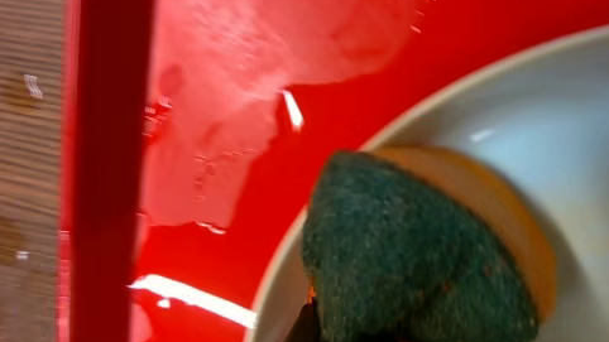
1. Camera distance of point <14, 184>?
0.150 metres
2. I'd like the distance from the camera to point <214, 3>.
0.113 metres
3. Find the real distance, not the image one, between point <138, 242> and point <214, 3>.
0.076 metres
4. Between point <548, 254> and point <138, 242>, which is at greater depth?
point <138, 242>
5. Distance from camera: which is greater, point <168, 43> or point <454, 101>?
point <168, 43>
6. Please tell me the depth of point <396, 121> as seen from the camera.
0.099 metres
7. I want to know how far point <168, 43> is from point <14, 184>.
0.080 metres
